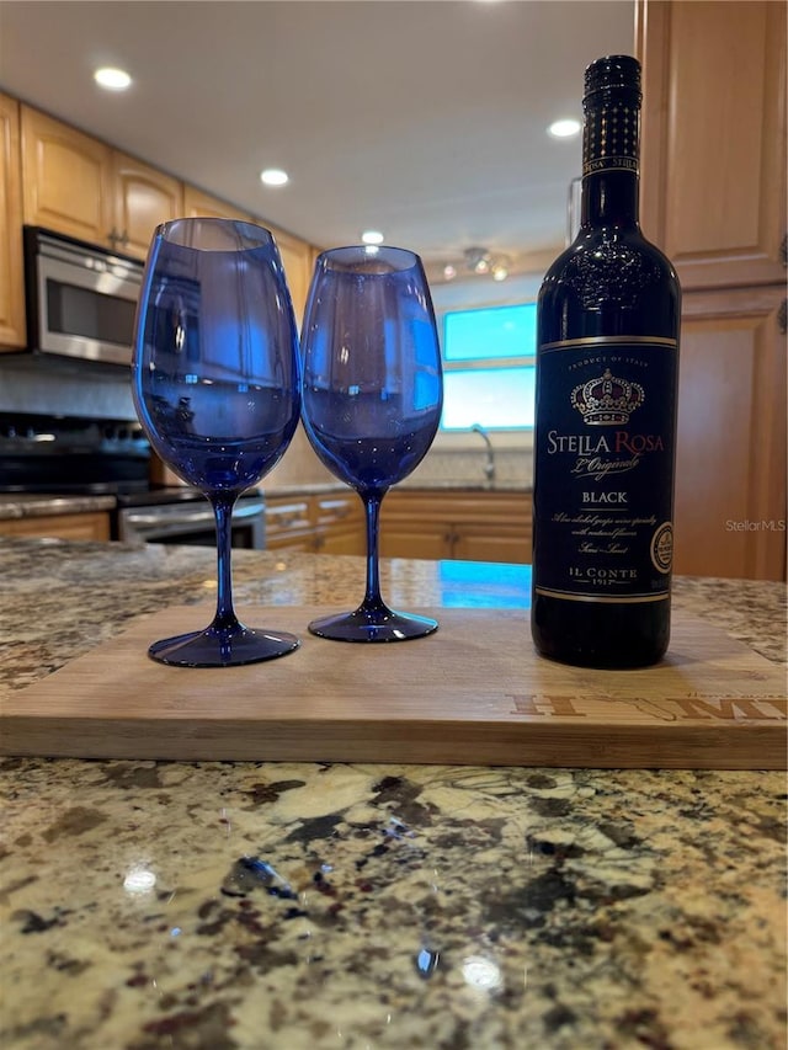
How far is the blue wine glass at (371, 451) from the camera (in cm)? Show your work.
Edges: (369, 244), (369, 643)
True size ≈ 28.8 cm
Apparent size = 643 - 244 = 399 px
Focal length ≈ 730 px
Distance = focal length · true size / apparent size = 730 · 28.8 / 399 = 52.7 cm
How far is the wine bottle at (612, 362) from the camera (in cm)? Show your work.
Edges: (612, 57), (600, 670)
True size ≈ 35.0 cm
Apparent size = √((612 - 600)² + (670 - 57)²) = 613 px
Distance = focal length · true size / apparent size = 730 · 35.0 / 613 = 41.7 cm
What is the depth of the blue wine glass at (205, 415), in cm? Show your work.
Edges: (216, 218), (216, 669)
True size ≈ 28.3 cm
Apparent size = 669 - 218 = 451 px
Distance = focal length · true size / apparent size = 730 · 28.3 / 451 = 45.8 cm
